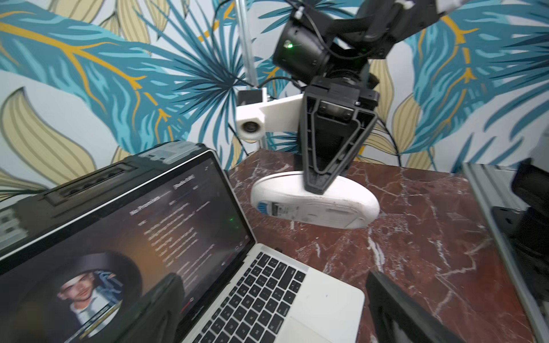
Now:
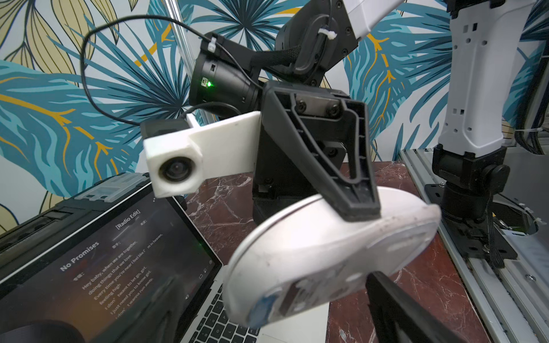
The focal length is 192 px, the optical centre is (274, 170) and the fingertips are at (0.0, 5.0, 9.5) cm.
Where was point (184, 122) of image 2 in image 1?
[259, 96]
